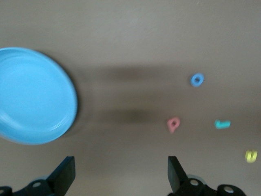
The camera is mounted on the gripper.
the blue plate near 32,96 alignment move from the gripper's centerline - left 196 mm and up 54 mm
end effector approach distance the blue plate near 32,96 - 168 mm
